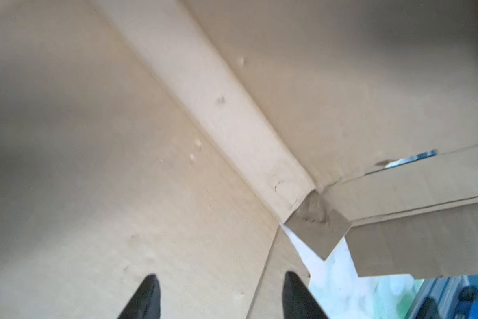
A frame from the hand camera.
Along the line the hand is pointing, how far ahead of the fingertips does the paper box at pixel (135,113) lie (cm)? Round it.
13
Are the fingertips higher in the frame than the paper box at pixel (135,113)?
no
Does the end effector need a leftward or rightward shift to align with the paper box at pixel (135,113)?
left
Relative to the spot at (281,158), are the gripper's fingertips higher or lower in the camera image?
lower
